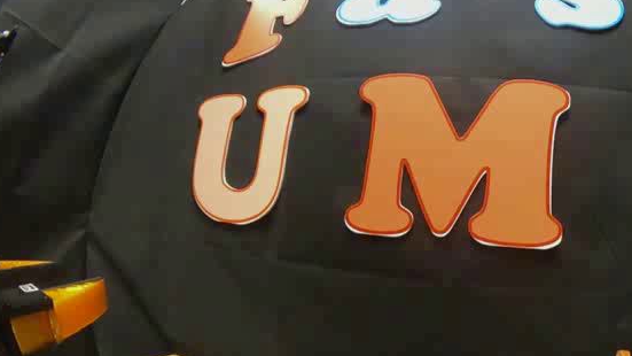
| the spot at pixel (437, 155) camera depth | 0.51 m. |
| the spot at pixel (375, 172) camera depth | 0.55 m. |
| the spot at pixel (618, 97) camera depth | 0.40 m. |
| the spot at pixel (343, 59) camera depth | 0.63 m. |
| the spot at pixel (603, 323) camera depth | 0.36 m. |
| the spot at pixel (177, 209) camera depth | 0.72 m. |
